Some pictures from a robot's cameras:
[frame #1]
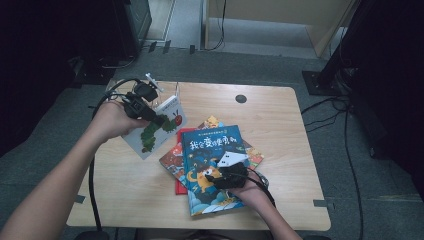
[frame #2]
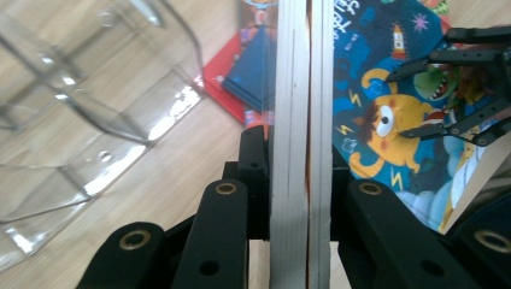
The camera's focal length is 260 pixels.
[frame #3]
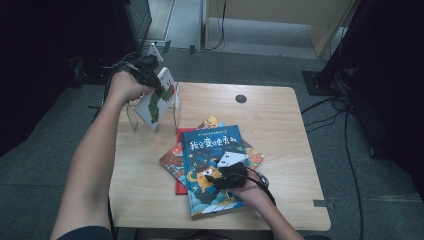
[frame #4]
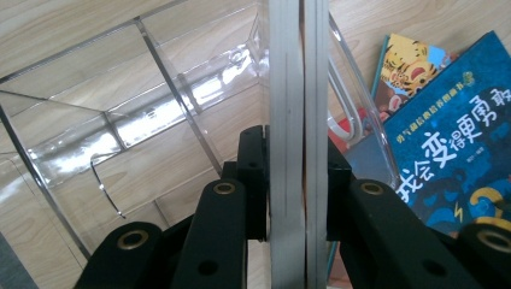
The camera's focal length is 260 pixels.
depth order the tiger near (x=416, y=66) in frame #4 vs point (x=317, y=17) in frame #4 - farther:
tiger near (x=416, y=66) in frame #4
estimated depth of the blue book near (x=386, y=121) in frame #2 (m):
0.287
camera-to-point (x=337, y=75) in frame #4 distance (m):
0.138
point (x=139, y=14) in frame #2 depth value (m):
0.284
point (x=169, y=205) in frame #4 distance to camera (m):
0.262
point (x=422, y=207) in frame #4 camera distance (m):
0.267
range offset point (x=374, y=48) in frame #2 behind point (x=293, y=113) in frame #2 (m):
0.221
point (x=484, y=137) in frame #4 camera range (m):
0.272
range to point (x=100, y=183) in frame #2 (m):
0.270
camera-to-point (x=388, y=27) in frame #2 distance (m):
0.295
